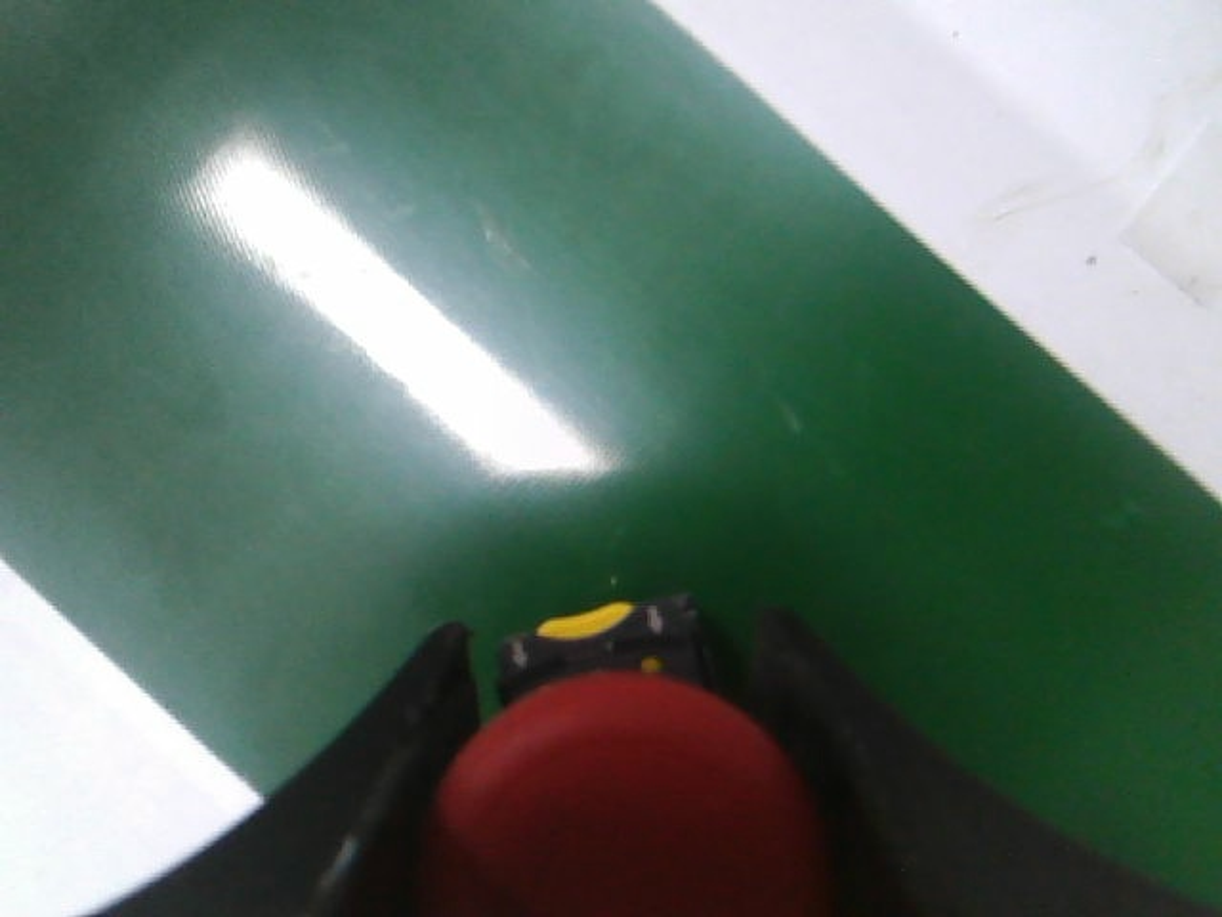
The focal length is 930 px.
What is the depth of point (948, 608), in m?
0.166
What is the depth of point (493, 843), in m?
0.085
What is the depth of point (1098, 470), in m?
0.168
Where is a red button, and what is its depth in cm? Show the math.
Pixel: (631, 803)
Endpoints: (438, 794), (806, 794)
Apparent size = 806 - 438 = 368 px
Physical size ≈ 3.5 cm
Distance from the camera = focal length · physical size / apparent size = 930 · 3.5 / 368 = 8.8 cm
